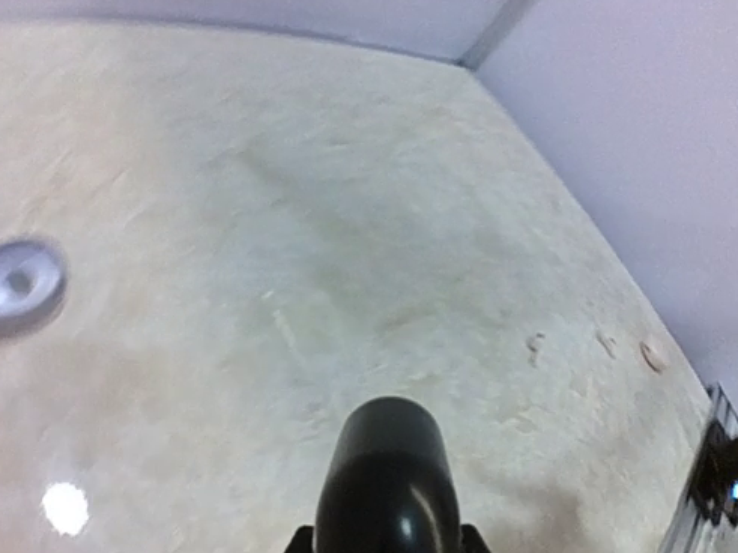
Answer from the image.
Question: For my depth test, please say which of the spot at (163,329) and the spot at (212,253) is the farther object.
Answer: spot at (212,253)

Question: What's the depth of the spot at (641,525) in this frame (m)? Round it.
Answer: 0.41

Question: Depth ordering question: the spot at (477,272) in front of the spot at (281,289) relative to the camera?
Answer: nope

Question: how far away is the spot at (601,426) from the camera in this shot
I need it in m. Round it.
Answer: 0.46

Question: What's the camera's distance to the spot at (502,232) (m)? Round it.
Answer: 0.56

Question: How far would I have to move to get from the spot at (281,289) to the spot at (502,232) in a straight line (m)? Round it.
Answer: 0.31

